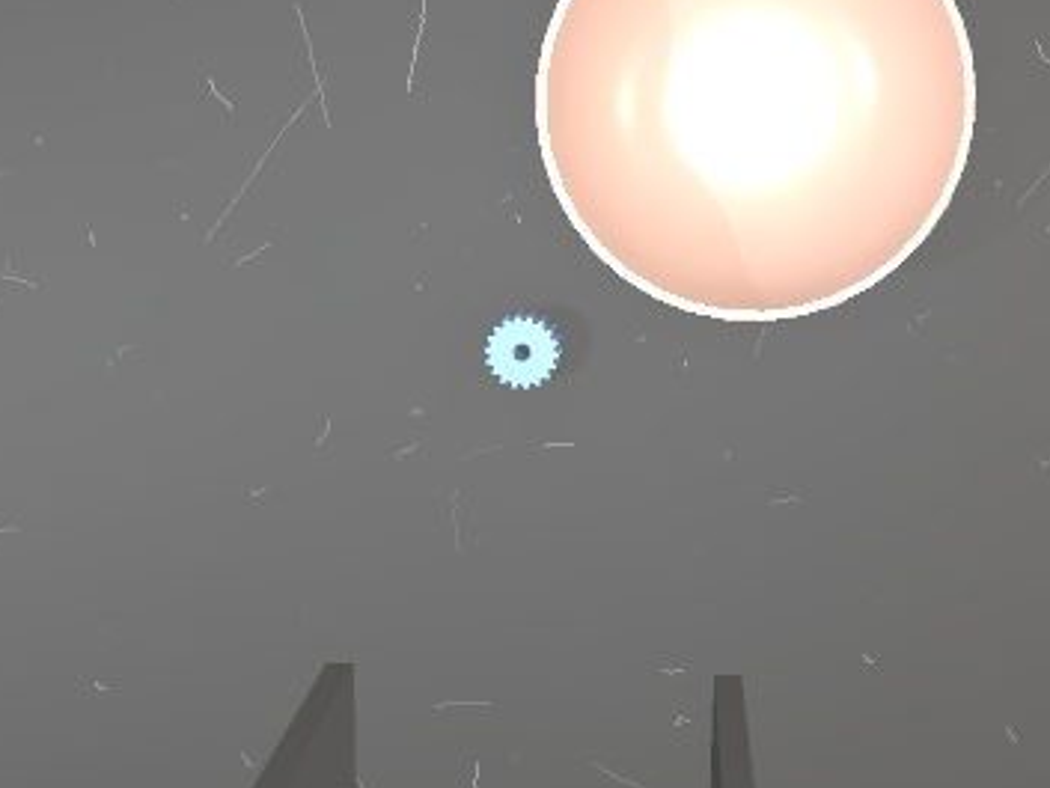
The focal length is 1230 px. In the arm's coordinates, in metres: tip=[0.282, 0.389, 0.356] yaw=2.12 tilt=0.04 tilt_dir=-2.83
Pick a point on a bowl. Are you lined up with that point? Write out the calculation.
Bowl: at (757, 99)
Where the gripper would land: (611, 359)
Gap right in the image ≈ 0.050 m
Gap up in the image ≈ 0.096 m
Image right, in the arm's axes = (cos(yaw), sin(yaw)) = (cos(2.12), sin(2.12)) = (-0.522, 0.853)
Image up, in the arm's axes = (-sin(yaw), cos(yaw)) = (-0.853, -0.522)
Move = gap right × image right + gap up × image up = 0.050 × (-0.522, 0.853) + 0.096 × (-0.853, -0.522) = (-0.108, -0.007) m
New position = tip + move = (0.282, 0.389) + (-0.108, -0.007) = (0.174, 0.382) m
Length of the move = √((-0.108)² + (-0.007)²) = 0.108 m
Lined up (within 0.02 m)? 0.108 ≥ 0.02, so no
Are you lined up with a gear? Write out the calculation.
Gear: at (513, 358)
Where the gripper would land: (611, 359)
Gap right in the image ≈ -0.035 m
Gap up in the image ≈ 0.002 m
Image right, in the arm's axes = (cos(yaw), sin(yaw)) = (cos(2.12), sin(2.12)) = (-0.522, 0.853)
Image up, in the arm's axes = (-sin(yaw), cos(yaw)) = (-0.853, -0.522)
Move = gap right × image right + gap up × image up = -0.035 × (-0.522, 0.853) + 0.002 × (-0.853, -0.522) = (0.017, -0.031) m
New position = tip + move = (0.282, 0.389) + (0.017, -0.031) = (0.299, 0.358) m
Length of the move = √(0.017² + (-0.031)²) = 0.035 m
Lined up (within 0.02 m)? 0.035 ≥ 0.02, so no
